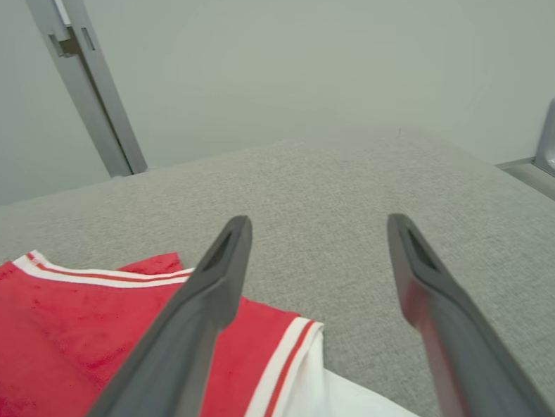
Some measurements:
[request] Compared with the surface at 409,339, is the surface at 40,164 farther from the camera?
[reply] yes
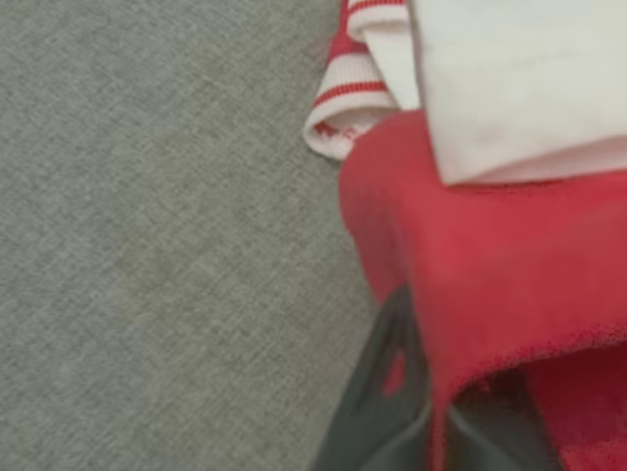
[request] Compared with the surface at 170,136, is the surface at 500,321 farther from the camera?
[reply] no
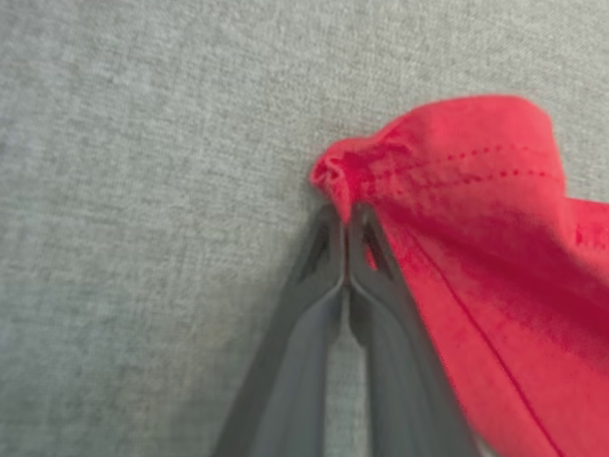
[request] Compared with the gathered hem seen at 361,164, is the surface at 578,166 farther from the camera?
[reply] yes
